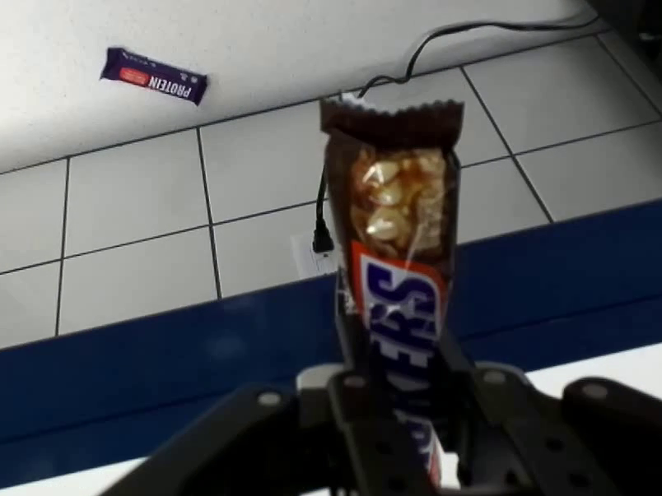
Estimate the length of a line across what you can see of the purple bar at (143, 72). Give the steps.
Physical size ≈ 13.9 cm
Edge pixels: (105, 61), (206, 90)
Size in pixels = √((206 − 105)² + (90 − 61)²) = 105 px
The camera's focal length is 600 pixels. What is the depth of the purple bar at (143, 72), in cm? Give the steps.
Distance = focal length × physical size / size in pixels = 600 × 13.9 / 105 = 79.4 cm
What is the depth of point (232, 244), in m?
0.772
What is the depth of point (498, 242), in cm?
28.8
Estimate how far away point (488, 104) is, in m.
0.848
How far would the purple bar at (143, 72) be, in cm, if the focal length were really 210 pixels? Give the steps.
Distance = focal length × physical size / size in pixels = 210 × 13.9 / 105 = 27.8 cm
